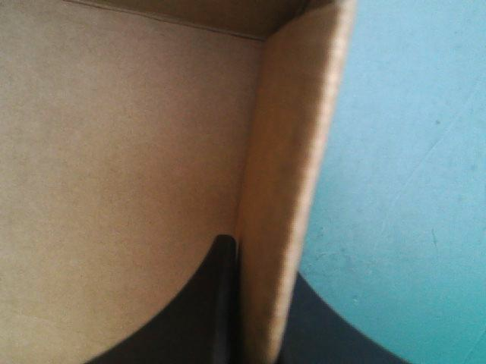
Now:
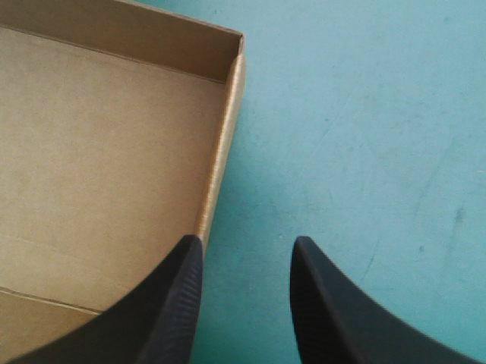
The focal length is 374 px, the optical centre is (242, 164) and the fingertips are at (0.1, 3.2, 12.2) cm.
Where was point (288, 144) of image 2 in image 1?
[373, 162]
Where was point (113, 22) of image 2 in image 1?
out of view
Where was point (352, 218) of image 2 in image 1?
[465, 271]
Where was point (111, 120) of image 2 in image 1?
[72, 115]
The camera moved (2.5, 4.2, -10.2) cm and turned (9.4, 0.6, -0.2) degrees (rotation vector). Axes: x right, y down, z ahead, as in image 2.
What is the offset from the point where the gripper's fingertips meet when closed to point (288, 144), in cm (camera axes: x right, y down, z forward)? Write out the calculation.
Same point in image 1: (373, 162)
Lens distortion: small
With the camera's turn undone = (373, 162) rotated by (-9.4, -0.6, 0.2) degrees = (370, 224)
Shift in x = 370 − 288 = 82 px
Pixels from centre = 370 − 242 = 128 px
Depth = (focal length × move right − pixels from centre × move ahead) / shift = (374 × 2.5 − 128 × (-10.2)) / 82 = (935 − (-1305.6)) / 82 = 2240.6 / 82 = 27.3 cm
Right of the camera = (x − centre x) × depth / focal length = (288 − 242) × 27.3 / 374 = 3.4 cm
Down from the camera = (y − centre y) × depth / focal length = (144 − 164) × 27.3 / 374 = -1.5 cm
From the fingertips = (right, down, depth) − fingertips = (3.4, -1.5, 27.3) − (0.1, 3.2, 12.2) = (3.3, -4.7, 15.1) cm
Would the fingertips close on that exact spot? no
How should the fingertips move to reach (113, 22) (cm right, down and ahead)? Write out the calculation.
Same point in image 1: out of view, so can't triangulate
Estimated depth ≈ 21.2 cm
Right of the camera = (x − centre x) × depth / focal length = (113 − 242) × 21.2 / 374 = -7.3 cm
Down from the camera = (y − centre y) × depth / focal length = (22 − 164) × 21.2 / 374 = -8.0 cm
From the fingertips = (right, down, depth) − fingertips = (-7.3, -8.0, 21.2) − (0.1, 3.2, 12.2) = (-7.4, -11.2, 9.0) cm
Would the fingertips close on that exact spot? no
